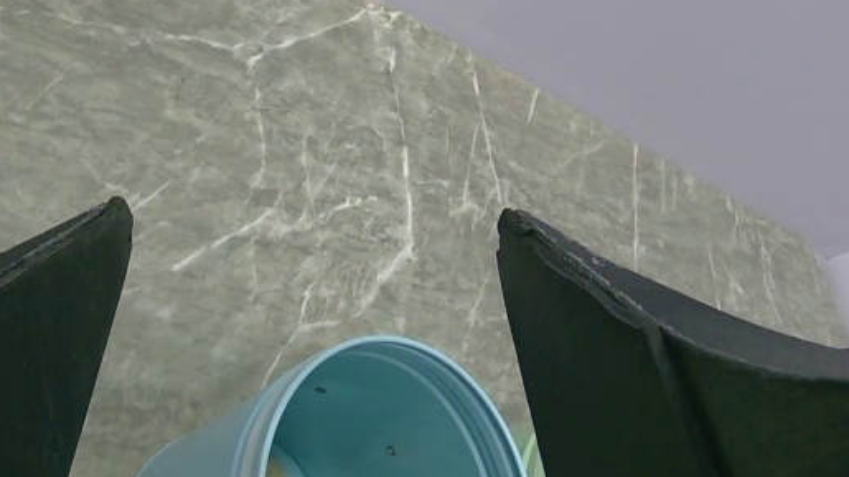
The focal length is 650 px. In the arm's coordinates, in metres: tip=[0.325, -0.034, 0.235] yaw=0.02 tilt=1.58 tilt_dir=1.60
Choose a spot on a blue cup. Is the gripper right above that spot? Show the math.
Blue cup: at (384, 436)
Where the gripper would land: (76, 444)
Offset right in the image ~ 0.108 m
Offset up in the image ~ -0.001 m
Image right, in the arm's axes = (cos(yaw), sin(yaw)) = (cos(0.02), sin(0.02)) = (1.000, 0.020)
Image up, in the arm's axes = (-sin(yaw), cos(yaw)) = (-0.020, 1.000)
Move = offset right * image right + offset up * image up = 0.108 * (1.000, 0.020) + (-0.001) * (-0.020, 1.000) = (0.108, 0.001) m
New position = tip + move = (0.325, -0.034) + (0.108, 0.001) = (0.433, -0.033) m
Distance to move = sqrt(0.108**2 + 0.001**2) = 0.108 m
Lined up (within 0.02 m)? 0.108 >= 0.02, so no
